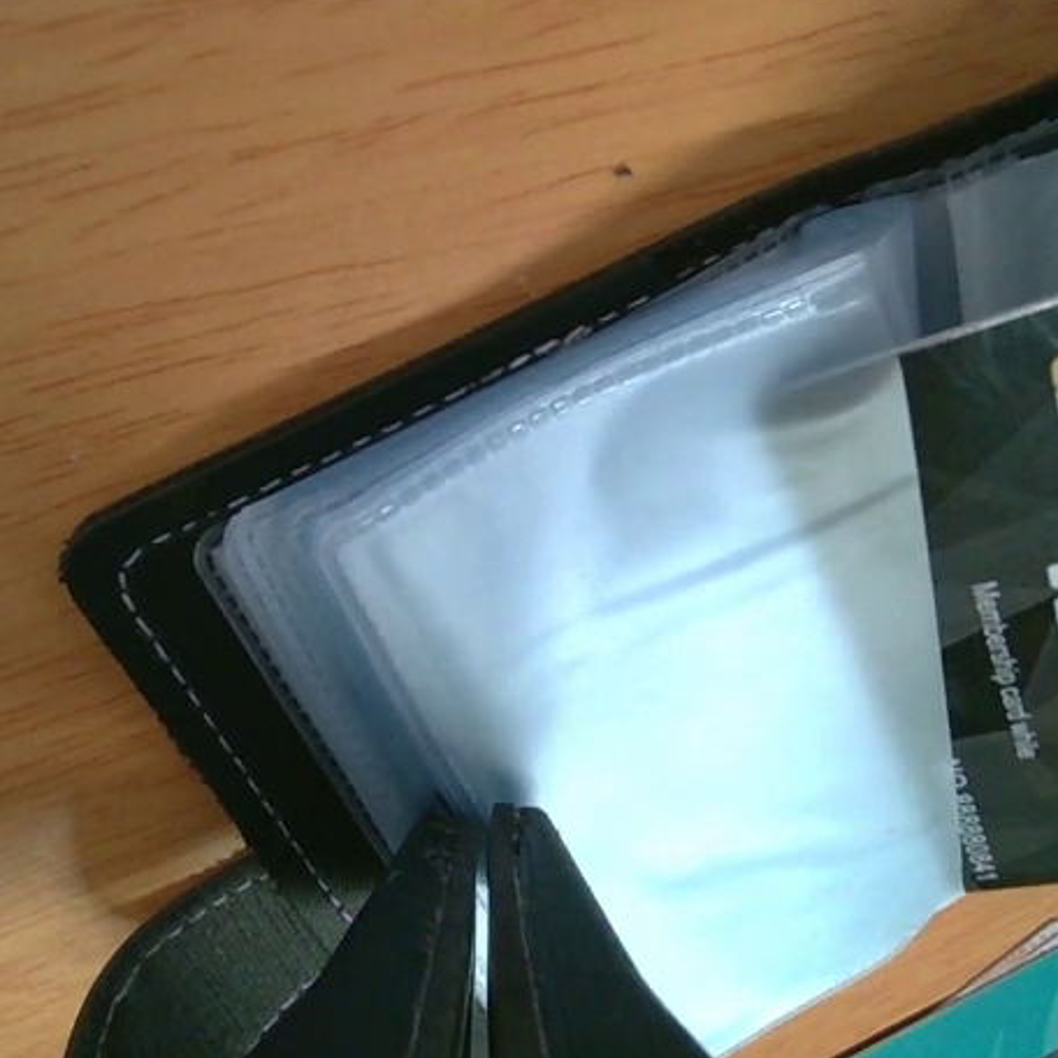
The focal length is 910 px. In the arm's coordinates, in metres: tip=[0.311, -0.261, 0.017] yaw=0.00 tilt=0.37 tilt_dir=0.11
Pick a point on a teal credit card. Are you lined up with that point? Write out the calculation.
Teal credit card: at (1052, 1024)
Going straight down, the gripper lands at: (453, 805)
Offset right in the picture: about 0.124 m
Offset up in the picture: about -0.090 m
Picture right, in the arm's axes = (cos(yaw), sin(yaw)) = (cos(0.00), sin(0.00)) = (1.000, 0.000)
Picture up, in the arm's axes = (-sin(yaw), cos(yaw)) = (0.000, 1.000)
Move = offset right * picture right + offset up * picture up = 0.124 * (1.000, 0.000) + (-0.090) * (0.000, 1.000) = (0.124, -0.090) m
Goal = tip + move = (0.311, -0.261) + (0.124, -0.090) = (0.435, -0.351) m
Distance to move = sqrt(0.124^2 + (-0.090)^2) = 0.153 m
Lined up (within 0.02 m)? 0.153 >= 0.02, so no
